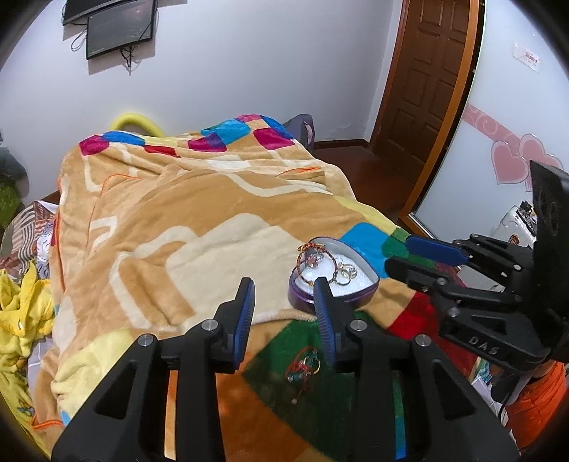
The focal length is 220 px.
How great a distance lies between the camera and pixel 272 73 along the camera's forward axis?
1.187 metres

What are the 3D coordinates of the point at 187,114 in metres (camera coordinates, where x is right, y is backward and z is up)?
(-0.604, -1.126, 0.715)

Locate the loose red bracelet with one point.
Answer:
[302, 368]

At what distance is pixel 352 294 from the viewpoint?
0.683ft

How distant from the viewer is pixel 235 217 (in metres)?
0.313

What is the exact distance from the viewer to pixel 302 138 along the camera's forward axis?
1.374 meters

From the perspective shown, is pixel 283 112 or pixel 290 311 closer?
pixel 290 311

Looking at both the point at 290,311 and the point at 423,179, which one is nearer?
the point at 290,311

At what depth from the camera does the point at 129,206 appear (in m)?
0.327

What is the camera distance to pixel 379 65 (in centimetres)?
146.2

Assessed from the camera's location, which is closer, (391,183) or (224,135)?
(224,135)

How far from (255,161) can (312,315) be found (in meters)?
0.496

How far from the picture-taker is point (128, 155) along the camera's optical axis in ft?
1.395

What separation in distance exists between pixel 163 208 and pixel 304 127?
1283 mm

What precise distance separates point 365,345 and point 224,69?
145.4cm

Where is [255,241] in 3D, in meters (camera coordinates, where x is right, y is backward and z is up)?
(-0.041, -0.300, -0.016)

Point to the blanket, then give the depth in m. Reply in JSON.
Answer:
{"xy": [178, 220], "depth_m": 0.285}

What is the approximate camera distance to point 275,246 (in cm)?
29.7

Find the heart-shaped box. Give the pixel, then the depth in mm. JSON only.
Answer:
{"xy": [356, 284], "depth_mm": 231}

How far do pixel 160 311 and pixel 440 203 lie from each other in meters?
1.308
